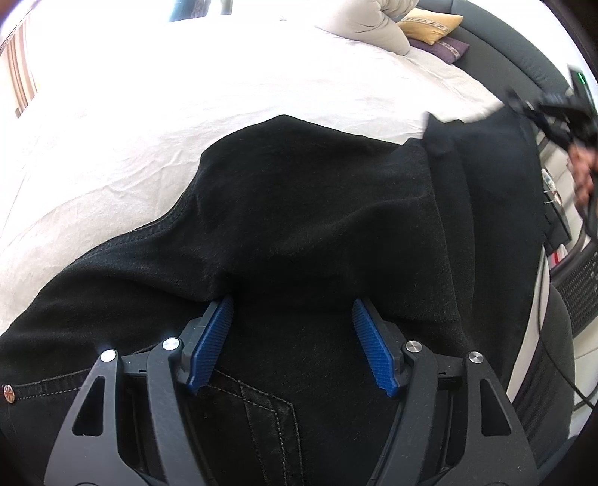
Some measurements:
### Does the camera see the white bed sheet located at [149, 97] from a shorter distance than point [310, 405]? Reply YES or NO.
NO

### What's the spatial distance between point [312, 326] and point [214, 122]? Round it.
22 cm

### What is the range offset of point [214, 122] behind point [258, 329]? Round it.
6 cm

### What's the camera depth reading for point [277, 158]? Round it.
16 cm

